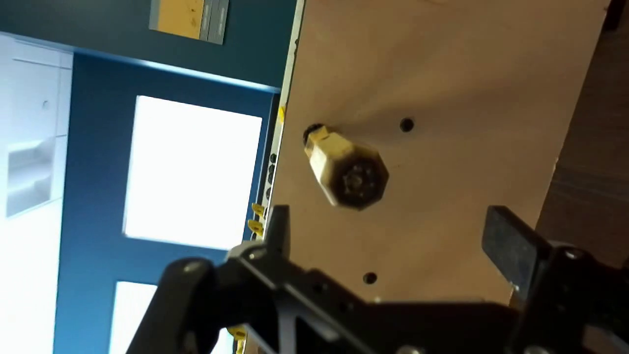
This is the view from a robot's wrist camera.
Prompt: The point at (42, 324) or the faceted handle located at (356, 179), farther from camera?
A: the point at (42, 324) B: the faceted handle located at (356, 179)
Response: A: the point at (42, 324)

Prompt: The point at (92, 131) — depth?
A: 2.7 ft B: 4.9 ft C: 8.7 ft D: 15.7 ft
Response: C: 8.7 ft

Prompt: Say the depth of the point at (53, 307).
A: 103.3 ft B: 21.4 ft C: 9.7 ft D: 47.0 ft
Response: C: 9.7 ft

Prompt: The faceted handle located at (356, 179) from the point at (53, 307), distance?
A: 12.2 ft B: 7.1 ft
Response: A: 12.2 ft

Prompt: Give the 3D distance separating the point at (42, 324) and the point at (102, 139).
A: 5.2 ft B: 10.1 ft C: 19.8 ft
Response: A: 5.2 ft

Prompt: Camera distance of the point at (181, 161)?
A: 29.1 ft B: 9.3 ft C: 5.2 ft D: 16.4 ft
Response: B: 9.3 ft

